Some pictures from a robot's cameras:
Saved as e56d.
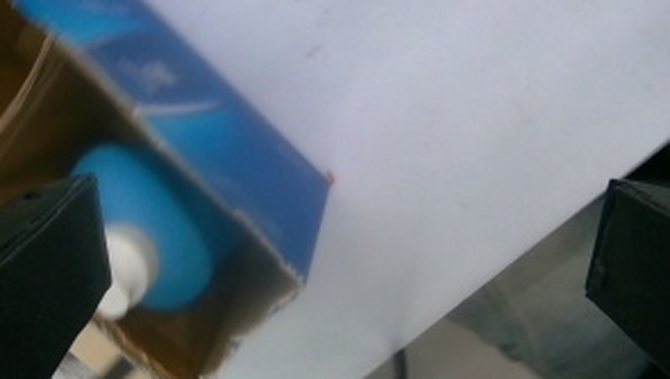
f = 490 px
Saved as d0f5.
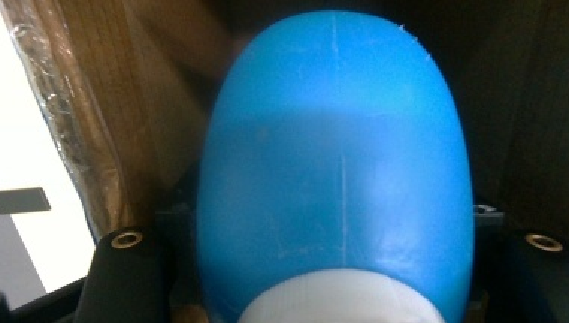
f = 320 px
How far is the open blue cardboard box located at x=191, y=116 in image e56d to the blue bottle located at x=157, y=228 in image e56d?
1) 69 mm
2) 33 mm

1

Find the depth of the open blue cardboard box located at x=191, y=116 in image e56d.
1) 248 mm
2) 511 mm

1

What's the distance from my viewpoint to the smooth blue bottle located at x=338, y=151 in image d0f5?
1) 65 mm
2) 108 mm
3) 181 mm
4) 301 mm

1

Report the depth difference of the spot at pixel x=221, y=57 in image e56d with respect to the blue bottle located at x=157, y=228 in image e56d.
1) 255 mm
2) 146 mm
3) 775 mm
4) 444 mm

2

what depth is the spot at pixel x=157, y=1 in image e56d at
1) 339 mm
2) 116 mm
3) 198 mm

1

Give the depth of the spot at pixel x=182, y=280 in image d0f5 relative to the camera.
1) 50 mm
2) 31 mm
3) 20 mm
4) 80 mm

4

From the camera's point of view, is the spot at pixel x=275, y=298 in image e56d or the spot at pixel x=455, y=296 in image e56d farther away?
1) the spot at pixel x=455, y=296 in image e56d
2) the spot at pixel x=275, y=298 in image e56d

1

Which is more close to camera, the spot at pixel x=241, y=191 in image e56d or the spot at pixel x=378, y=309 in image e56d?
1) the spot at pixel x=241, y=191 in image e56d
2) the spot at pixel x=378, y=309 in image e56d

1

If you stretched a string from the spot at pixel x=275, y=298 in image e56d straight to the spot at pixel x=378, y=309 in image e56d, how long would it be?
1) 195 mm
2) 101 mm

1

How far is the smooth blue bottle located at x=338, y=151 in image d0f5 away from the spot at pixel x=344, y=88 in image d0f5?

14 mm

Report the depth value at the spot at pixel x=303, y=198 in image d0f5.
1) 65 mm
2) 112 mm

1

